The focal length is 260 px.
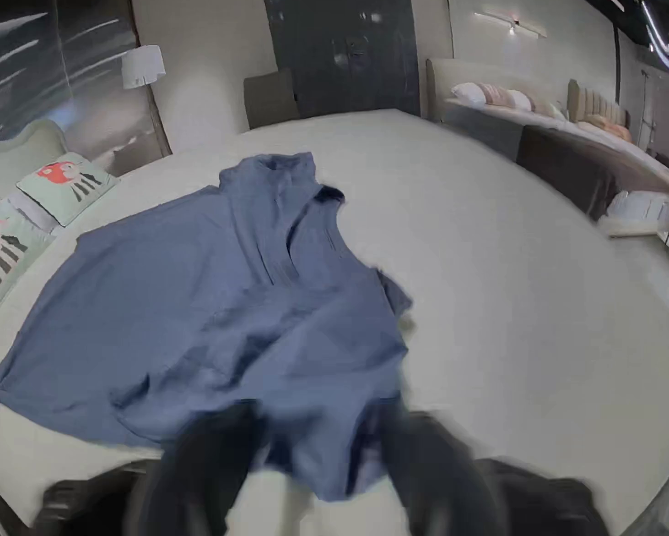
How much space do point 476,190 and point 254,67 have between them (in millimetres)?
2710

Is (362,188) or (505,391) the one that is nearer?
(505,391)

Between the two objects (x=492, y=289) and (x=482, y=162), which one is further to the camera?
(x=482, y=162)

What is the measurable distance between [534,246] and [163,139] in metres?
3.087

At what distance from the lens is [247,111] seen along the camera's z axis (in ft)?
5.421

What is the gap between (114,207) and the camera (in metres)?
0.611

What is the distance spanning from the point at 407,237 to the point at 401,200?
0.090 meters

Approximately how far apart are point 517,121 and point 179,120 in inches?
118.01

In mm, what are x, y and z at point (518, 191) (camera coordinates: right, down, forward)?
(315, -135, 364)

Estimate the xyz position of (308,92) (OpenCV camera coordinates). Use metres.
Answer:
(-0.240, -1.800, 2.288)

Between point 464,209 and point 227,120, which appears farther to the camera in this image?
point 227,120

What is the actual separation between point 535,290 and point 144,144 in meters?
2.893

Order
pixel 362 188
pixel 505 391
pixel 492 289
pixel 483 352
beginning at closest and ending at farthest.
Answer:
pixel 505 391
pixel 483 352
pixel 492 289
pixel 362 188

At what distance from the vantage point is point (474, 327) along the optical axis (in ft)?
0.602

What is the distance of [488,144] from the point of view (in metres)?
1.661

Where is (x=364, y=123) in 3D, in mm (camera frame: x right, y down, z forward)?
(116, -534, 873)

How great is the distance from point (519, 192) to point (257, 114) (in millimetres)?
1853

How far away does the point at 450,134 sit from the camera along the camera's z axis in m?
0.690

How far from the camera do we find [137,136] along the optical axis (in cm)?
178.2

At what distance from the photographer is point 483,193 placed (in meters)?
0.359

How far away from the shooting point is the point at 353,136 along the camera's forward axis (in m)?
0.706

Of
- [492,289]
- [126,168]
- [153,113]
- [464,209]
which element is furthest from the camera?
[153,113]

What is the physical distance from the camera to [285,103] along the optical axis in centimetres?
162.1
